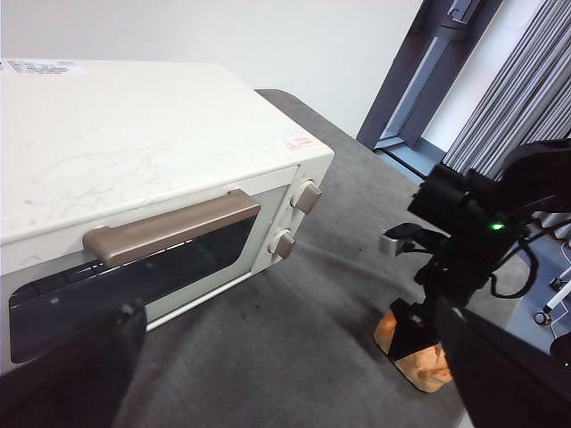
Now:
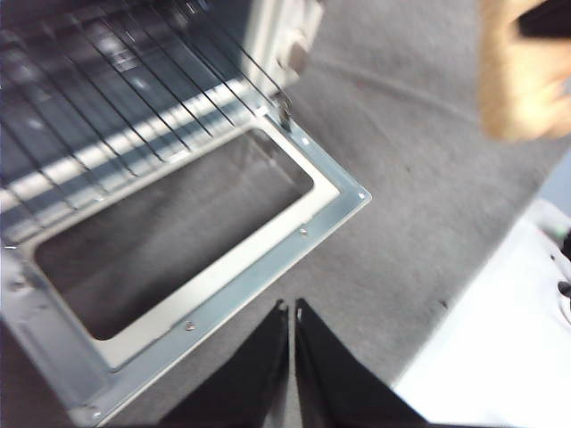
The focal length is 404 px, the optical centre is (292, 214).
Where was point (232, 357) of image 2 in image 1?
on the gripper
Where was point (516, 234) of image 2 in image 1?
hidden
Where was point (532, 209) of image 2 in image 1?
hidden
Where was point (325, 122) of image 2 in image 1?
[302, 297]
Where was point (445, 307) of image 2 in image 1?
out of view
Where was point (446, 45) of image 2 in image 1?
hidden
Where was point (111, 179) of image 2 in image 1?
hidden
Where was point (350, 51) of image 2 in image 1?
[320, 237]
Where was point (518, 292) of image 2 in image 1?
out of view
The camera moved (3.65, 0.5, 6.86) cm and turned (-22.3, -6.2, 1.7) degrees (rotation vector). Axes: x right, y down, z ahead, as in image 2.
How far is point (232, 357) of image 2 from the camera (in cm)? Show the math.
In image 1: it moves with the camera, so can't triangulate
Depth: about 8.6 cm
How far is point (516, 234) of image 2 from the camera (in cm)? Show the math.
In image 1: hidden, so can't triangulate
Depth: about 47.3 cm
